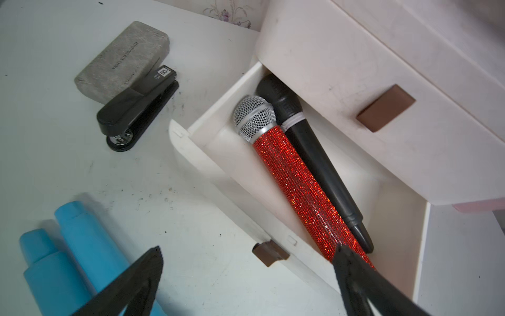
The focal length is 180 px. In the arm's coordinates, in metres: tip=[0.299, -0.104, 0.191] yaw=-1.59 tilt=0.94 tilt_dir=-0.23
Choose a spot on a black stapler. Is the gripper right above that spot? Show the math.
Black stapler: pixel (136, 109)
Going straight down, the gripper lands at: (214, 250)
Gap right in the picture ≈ -0.126 m
Gap up in the picture ≈ 0.166 m
Picture right, in the arm's axes = (cos(yaw), sin(yaw)) = (cos(-1.59), sin(-1.59)) = (-0.019, -1.000)
Picture up, in the arm's axes = (-sin(yaw), cos(yaw)) = (1.000, -0.019)
Move = gap right * picture right + gap up * picture up = -0.126 * (-0.019, -1.000) + 0.166 * (1.000, -0.019) = (0.168, 0.123) m
New position = tip + move = (0.299, -0.104) + (0.168, 0.123) = (0.467, 0.019) m
Length of the move = sqrt(0.168^2 + 0.123^2) = 0.208 m
Lined up (within 0.02 m)? 0.208 >= 0.02, so no
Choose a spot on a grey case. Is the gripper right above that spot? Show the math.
Grey case: pixel (123, 57)
Going straight down, the gripper lands at: (214, 250)
Gap right in the picture ≈ -0.170 m
Gap up in the picture ≈ 0.260 m
Picture right, in the arm's axes = (cos(yaw), sin(yaw)) = (cos(-1.59), sin(-1.59)) = (-0.019, -1.000)
Picture up, in the arm's axes = (-sin(yaw), cos(yaw)) = (1.000, -0.019)
Move = gap right * picture right + gap up * picture up = -0.170 * (-0.019, -1.000) + 0.260 * (1.000, -0.019) = (0.263, 0.165) m
New position = tip + move = (0.299, -0.104) + (0.263, 0.165) = (0.562, 0.061) m
Length of the move = sqrt(0.263^2 + 0.165^2) = 0.310 m
Lined up (within 0.02 m)? 0.310 >= 0.02, so no
